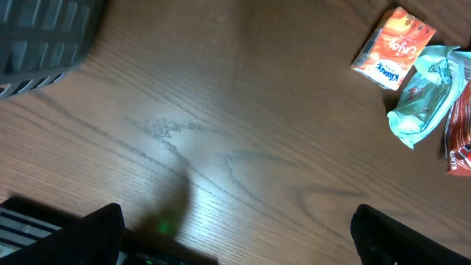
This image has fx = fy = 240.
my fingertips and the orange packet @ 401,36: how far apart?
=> The fingertips are 27.4 centimetres from the orange packet @ 401,36.
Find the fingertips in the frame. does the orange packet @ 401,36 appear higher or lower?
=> The orange packet @ 401,36 is higher in the frame.
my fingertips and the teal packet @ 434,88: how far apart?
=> The fingertips are 29.7 centimetres from the teal packet @ 434,88.
